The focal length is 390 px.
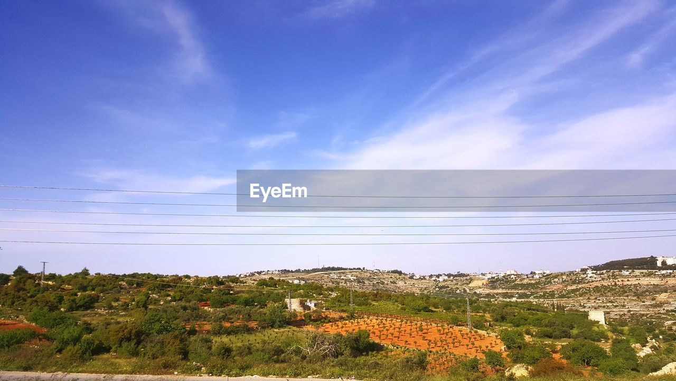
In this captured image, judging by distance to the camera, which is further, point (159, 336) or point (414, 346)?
point (414, 346)

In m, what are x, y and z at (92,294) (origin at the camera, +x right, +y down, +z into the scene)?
(-35.49, 14.98, 56.94)

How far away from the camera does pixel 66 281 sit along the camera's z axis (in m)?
69.4

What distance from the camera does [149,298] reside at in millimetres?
55500

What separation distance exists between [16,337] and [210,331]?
13.7 metres

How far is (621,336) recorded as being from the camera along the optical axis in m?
38.3

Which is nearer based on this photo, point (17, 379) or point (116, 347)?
point (17, 379)

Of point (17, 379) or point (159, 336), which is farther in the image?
point (159, 336)

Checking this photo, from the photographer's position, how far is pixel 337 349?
2673 cm

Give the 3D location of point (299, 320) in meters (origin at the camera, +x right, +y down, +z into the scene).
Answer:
(-4.37, 14.86, 45.03)

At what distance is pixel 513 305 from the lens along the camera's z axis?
6794 centimetres

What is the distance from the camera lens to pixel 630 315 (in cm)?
5697

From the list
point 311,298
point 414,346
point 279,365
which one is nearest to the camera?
point 279,365

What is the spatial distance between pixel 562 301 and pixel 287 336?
67567 millimetres

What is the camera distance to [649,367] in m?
25.2

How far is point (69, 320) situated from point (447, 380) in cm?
3251

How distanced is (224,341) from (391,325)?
789 inches

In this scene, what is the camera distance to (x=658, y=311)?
194 ft

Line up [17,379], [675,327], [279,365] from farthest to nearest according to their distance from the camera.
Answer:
[675,327] > [279,365] > [17,379]

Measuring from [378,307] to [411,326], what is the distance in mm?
17615

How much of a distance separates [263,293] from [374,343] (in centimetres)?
3529

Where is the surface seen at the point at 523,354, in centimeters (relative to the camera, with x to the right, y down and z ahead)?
(1310, 1157, 2783)

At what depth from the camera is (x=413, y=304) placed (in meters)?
60.9
